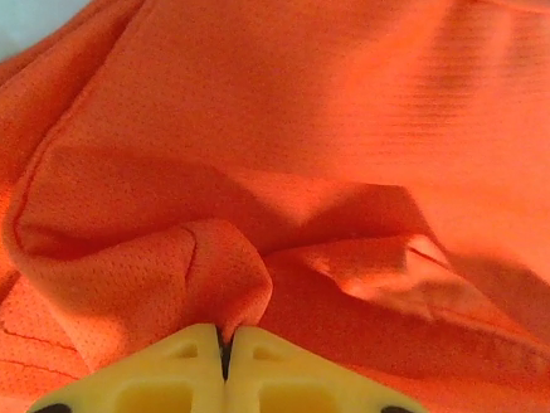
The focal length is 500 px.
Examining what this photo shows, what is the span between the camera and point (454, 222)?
14.4cm

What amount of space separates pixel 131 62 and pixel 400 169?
70 millimetres

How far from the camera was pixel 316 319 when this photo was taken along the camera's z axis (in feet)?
0.419

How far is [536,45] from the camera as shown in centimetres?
12.7

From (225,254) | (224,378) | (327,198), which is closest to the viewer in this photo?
(224,378)

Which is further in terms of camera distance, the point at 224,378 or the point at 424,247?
the point at 424,247

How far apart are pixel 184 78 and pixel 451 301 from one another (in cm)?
9.7

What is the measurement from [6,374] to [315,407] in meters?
0.073

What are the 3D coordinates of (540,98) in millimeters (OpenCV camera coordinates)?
(68, -28, 133)

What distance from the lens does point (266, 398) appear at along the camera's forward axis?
0.073 metres

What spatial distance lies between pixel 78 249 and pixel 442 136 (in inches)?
3.50

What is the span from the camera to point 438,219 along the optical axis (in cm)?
14.1

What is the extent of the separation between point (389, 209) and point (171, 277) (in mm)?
63

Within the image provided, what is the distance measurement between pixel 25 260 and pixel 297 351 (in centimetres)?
5.4

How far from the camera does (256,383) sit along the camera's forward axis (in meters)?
0.072

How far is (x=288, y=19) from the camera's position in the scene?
10.3cm

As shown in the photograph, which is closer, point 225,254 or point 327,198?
point 225,254

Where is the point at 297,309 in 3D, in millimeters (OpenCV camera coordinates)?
(5, 25, 126)

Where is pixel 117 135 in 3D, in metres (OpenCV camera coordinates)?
(-0.032, -0.014, 0.097)

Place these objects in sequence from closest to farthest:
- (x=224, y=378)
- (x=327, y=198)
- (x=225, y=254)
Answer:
(x=224, y=378), (x=225, y=254), (x=327, y=198)

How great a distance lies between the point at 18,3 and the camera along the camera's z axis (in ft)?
0.280

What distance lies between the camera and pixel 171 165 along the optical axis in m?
0.105

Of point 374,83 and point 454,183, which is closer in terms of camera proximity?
point 374,83
